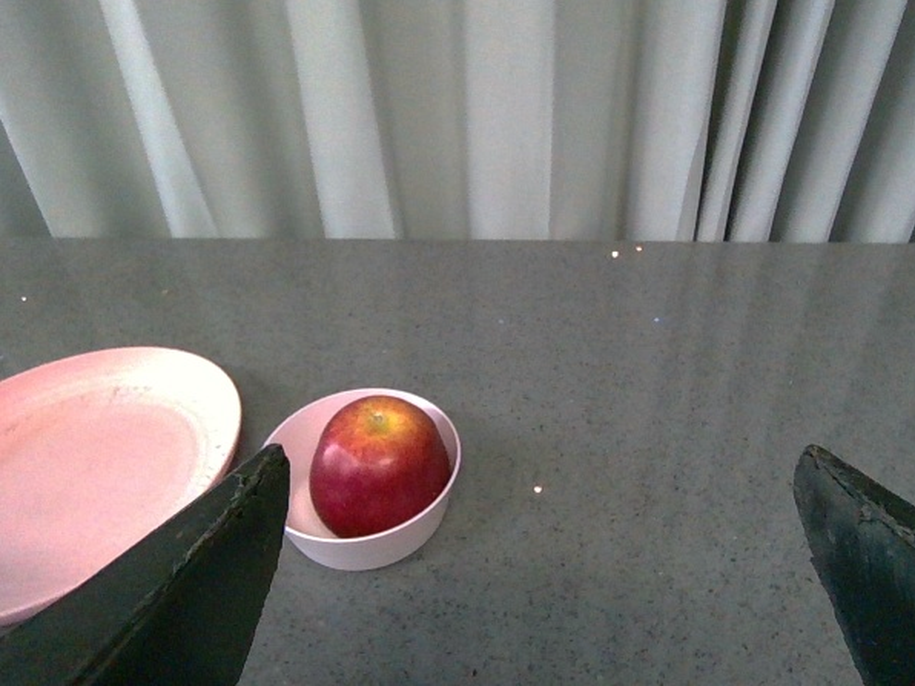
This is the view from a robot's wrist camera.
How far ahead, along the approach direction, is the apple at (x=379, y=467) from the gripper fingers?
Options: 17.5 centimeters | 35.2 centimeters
17.5 centimeters
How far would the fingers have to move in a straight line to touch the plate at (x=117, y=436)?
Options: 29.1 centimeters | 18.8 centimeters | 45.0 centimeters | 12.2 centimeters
45.0 centimeters
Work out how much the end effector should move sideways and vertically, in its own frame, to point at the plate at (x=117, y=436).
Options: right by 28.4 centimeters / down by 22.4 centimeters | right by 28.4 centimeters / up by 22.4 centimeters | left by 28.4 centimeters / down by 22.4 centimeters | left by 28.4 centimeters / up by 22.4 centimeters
left by 28.4 centimeters / down by 22.4 centimeters
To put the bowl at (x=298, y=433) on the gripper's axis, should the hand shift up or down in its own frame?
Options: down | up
down
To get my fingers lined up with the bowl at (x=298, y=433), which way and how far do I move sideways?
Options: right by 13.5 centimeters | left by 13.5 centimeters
left by 13.5 centimeters
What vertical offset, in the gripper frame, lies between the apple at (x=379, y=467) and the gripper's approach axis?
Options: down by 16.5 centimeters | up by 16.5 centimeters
down by 16.5 centimeters
